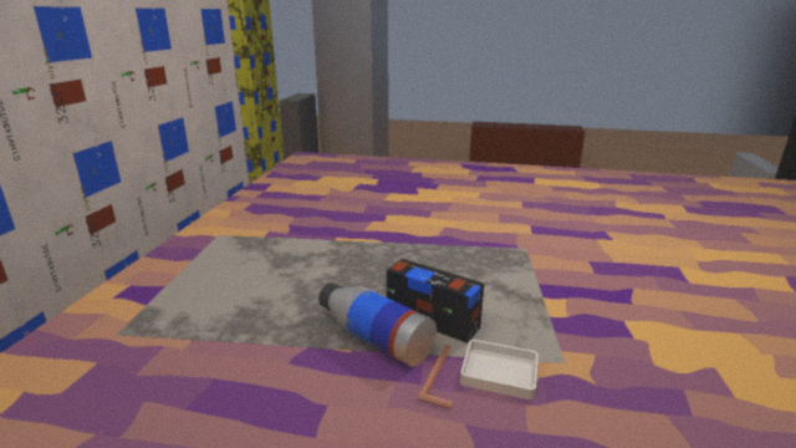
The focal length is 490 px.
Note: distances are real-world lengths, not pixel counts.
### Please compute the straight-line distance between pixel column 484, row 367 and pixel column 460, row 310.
61 mm

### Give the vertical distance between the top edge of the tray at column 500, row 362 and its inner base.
10 mm

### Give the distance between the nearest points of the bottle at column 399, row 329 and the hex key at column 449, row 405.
10 mm

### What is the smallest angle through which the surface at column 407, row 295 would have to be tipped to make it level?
90 degrees

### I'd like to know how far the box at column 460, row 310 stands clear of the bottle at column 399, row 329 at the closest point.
18 mm

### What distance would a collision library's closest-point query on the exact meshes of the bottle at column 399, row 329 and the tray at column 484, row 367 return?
33 mm

